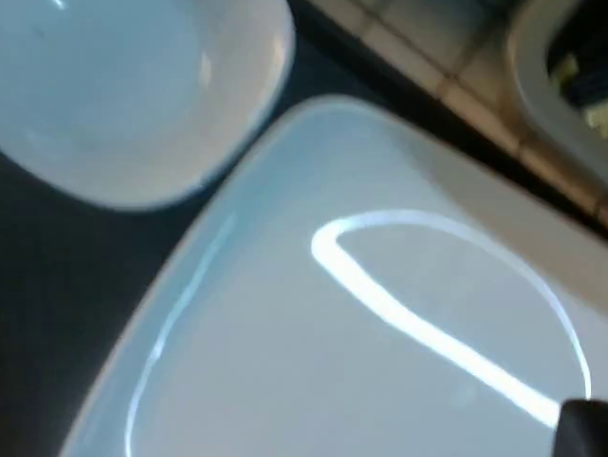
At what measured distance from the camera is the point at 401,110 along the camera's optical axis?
0.385 m

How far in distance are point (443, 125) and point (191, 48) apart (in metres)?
0.117

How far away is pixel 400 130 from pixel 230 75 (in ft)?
0.249

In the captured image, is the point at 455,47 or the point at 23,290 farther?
the point at 455,47

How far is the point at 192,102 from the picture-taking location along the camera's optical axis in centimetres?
36.7

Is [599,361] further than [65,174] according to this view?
Yes

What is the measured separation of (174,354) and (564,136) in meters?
0.178

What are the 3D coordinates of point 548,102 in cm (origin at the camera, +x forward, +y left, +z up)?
(31.2, -8.8, 4.5)

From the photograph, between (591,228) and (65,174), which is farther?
(591,228)

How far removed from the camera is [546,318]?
0.391 m

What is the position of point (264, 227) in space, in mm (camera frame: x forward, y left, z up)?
(370, 17, 0)

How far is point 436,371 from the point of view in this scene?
1.247 feet

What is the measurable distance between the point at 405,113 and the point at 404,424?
0.450 ft

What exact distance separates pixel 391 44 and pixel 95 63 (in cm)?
13.3

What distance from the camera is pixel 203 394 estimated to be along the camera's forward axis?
360 mm

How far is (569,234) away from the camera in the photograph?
1.262ft

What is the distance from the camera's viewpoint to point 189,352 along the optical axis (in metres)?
0.360

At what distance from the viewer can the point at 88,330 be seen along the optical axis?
0.355 metres

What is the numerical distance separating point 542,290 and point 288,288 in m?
0.116

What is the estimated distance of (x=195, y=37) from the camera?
37.1cm

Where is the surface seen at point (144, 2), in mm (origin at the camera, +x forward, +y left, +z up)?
(369, 68, 96)
